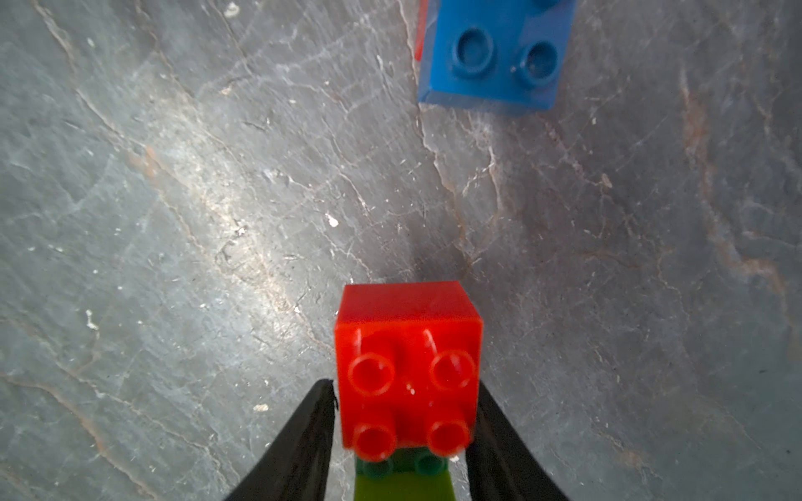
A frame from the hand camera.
Distance from the claw tips to the blue brick is estimated at 4 in.
